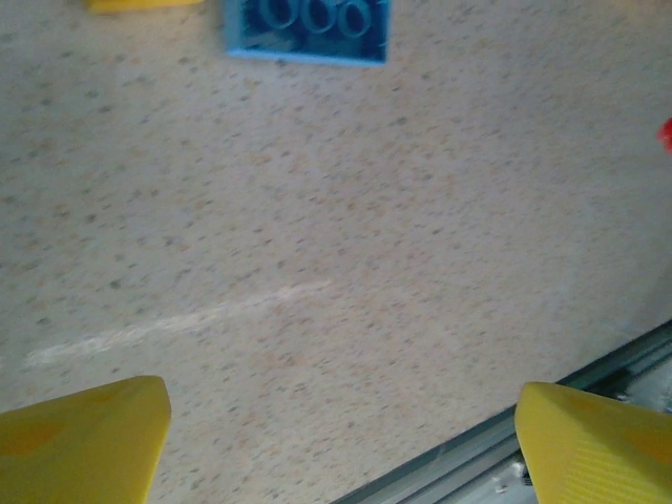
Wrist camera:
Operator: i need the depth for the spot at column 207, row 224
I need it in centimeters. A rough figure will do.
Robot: 18 cm
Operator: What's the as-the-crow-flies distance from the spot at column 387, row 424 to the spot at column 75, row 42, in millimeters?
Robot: 278 mm
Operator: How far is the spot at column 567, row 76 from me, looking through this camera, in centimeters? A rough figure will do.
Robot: 27 cm
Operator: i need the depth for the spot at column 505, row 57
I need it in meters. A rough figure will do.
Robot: 0.24 m
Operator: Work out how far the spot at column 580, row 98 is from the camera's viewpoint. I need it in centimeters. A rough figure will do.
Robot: 29 cm
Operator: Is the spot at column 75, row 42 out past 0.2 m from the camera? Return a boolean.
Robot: False
